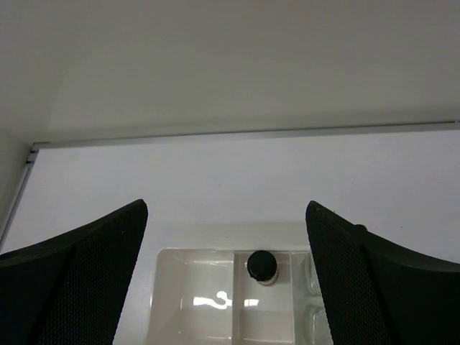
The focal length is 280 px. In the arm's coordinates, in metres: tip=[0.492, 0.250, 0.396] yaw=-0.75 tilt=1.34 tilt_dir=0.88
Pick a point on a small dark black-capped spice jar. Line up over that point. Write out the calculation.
Small dark black-capped spice jar: pixel (262, 266)
Where the gripper would land: (274, 271)
Error right in the picture: about -0.016 m
Error up in the picture: about 0.007 m
Picture right, in the arm's axes = (cos(yaw), sin(yaw)) = (cos(-0.75), sin(-0.75)) = (0.732, -0.682)
Picture up, in the arm's axes = (-sin(yaw), cos(yaw)) = (0.682, 0.732)
Move = error right * picture right + error up * picture up = -0.016 * (0.732, -0.682) + 0.007 * (0.682, 0.732) = (-0.007, 0.016) m
New position = tip + move = (0.492, 0.250) + (-0.007, 0.016) = (0.485, 0.266) m
Distance to move = sqrt((-0.007)^2 + 0.016^2) = 0.017 m
Lined up to begin with (within 0.02 m)? 0.017 < 0.02, so yes
